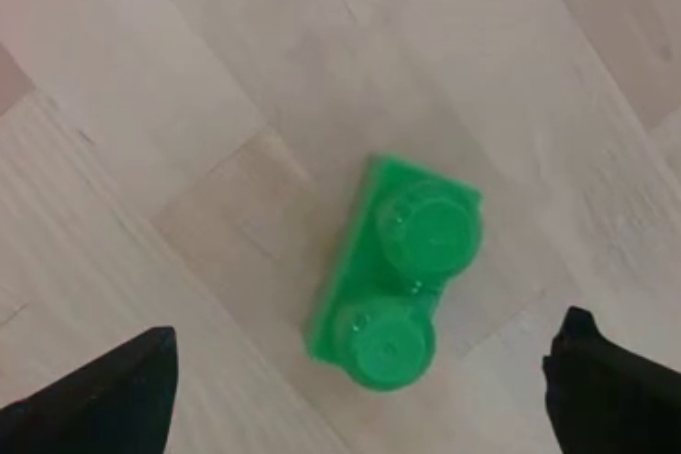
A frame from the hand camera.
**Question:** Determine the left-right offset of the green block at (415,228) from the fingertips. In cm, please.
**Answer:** 1.9 cm to the right

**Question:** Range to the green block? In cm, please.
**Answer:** approx. 15.2 cm

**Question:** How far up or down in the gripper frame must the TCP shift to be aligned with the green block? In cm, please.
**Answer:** 0.7 cm up

